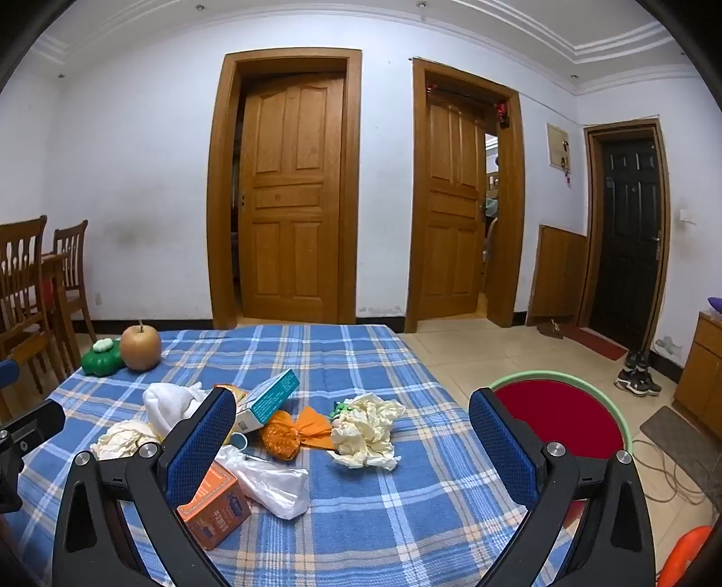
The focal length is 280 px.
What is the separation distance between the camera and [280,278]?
6.622 feet

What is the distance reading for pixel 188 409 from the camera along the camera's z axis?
0.166 m

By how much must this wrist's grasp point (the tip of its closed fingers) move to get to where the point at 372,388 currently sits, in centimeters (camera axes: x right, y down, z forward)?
(1.9, 5.8, 19.2)

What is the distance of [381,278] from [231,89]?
1.689 metres

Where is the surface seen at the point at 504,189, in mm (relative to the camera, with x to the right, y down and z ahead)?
(1225, -976, 1902)

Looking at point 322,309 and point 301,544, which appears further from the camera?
point 322,309

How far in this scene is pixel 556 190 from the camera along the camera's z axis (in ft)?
5.859

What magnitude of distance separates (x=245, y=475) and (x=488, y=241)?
2679 millimetres

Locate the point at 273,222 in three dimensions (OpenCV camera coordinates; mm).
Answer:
(-592, -624, 1909)

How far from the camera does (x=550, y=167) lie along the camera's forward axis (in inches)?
67.66

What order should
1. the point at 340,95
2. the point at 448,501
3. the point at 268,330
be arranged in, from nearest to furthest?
the point at 448,501
the point at 268,330
the point at 340,95

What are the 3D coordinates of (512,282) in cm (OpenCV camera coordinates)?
(128.2, -21.1, 200.1)

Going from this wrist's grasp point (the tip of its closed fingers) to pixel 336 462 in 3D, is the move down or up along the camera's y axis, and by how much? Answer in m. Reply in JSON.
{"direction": "down", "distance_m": 0.079}

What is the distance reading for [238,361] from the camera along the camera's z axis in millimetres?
363

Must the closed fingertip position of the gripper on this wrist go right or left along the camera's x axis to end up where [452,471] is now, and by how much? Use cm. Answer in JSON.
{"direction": "right", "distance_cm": 8.0}

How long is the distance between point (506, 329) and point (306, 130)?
218.2 cm

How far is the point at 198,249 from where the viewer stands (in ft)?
5.171

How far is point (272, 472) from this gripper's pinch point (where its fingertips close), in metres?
0.096

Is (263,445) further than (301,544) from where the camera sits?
Yes

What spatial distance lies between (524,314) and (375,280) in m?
1.391

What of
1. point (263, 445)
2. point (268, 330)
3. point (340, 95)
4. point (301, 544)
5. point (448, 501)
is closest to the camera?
point (301, 544)

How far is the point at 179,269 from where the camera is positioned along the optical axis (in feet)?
5.216

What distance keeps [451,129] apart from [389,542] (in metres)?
2.476

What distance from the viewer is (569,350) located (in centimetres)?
161.4

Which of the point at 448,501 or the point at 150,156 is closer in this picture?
the point at 448,501

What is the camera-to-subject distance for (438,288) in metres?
2.210

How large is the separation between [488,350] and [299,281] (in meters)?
1.408
